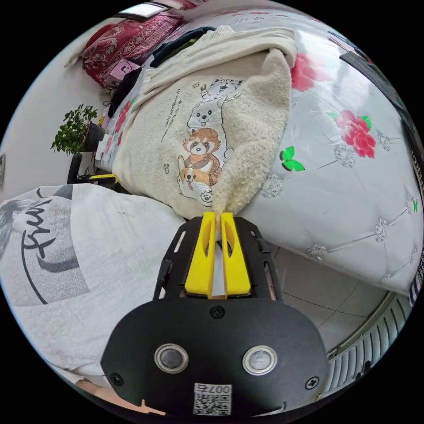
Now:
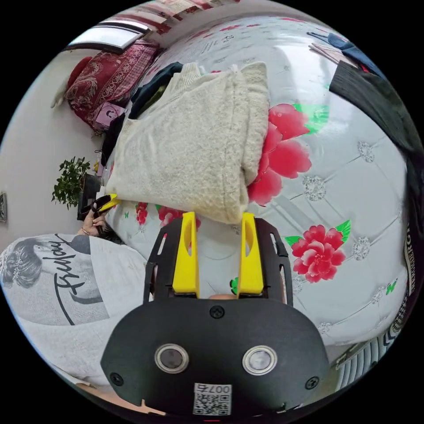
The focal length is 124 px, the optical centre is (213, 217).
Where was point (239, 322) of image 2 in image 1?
on the gripper
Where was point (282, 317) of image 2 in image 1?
on the gripper
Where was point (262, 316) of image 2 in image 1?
on the gripper
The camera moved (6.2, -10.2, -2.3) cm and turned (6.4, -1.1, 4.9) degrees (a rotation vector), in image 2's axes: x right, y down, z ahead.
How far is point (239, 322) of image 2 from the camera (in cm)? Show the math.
Match in image 1: it moves with the camera, so can't triangulate
Depth by eye ≈ 4.0 cm
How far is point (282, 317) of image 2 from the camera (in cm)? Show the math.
Match in image 1: it moves with the camera, so can't triangulate
Depth by eye ≈ 3.9 cm
